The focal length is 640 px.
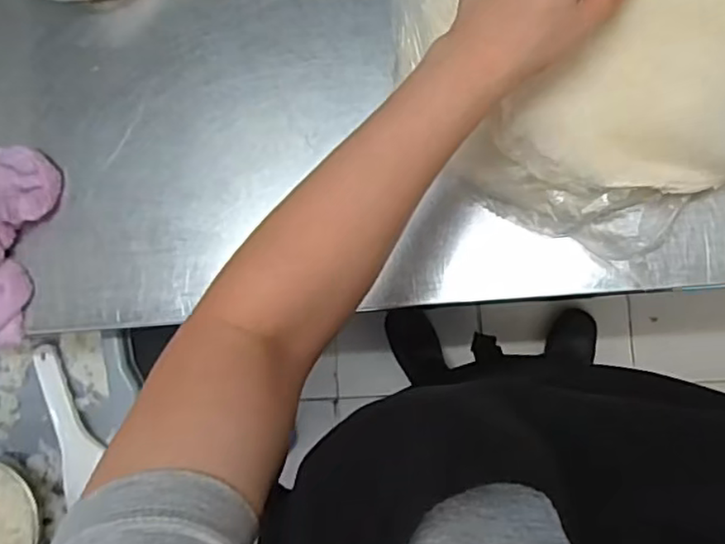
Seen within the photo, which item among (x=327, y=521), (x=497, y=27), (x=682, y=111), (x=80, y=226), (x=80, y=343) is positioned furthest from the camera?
(x=80, y=343)

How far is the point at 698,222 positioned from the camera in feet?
1.425

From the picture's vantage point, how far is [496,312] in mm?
1303

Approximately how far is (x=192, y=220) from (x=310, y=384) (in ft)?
2.815

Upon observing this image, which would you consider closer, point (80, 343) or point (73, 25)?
point (73, 25)

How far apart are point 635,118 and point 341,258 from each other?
21.5cm

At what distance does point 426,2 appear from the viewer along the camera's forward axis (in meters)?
0.440

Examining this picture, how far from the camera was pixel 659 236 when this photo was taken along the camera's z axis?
1.386 ft

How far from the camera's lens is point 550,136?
41.1 cm

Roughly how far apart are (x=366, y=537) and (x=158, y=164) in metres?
0.410

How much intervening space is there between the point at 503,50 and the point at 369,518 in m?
0.247

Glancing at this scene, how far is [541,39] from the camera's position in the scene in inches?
13.45

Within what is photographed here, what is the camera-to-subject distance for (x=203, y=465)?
246 mm

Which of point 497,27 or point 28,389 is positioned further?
point 28,389

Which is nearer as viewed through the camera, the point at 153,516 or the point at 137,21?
the point at 153,516

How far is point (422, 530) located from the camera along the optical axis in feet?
0.670

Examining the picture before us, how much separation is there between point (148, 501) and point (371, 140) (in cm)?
20.2

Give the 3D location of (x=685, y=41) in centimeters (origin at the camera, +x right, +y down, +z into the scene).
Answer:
(20.3, -14.4, 37.4)

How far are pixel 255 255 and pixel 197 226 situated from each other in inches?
8.45

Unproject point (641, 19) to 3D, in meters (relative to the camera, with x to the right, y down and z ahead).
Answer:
(0.178, -0.160, 0.381)

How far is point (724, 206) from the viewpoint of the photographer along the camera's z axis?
16.94 inches

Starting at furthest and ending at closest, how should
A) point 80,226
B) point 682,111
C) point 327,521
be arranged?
point 80,226 → point 682,111 → point 327,521

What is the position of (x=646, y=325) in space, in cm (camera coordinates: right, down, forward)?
(56.2, 10.3, 121.9)
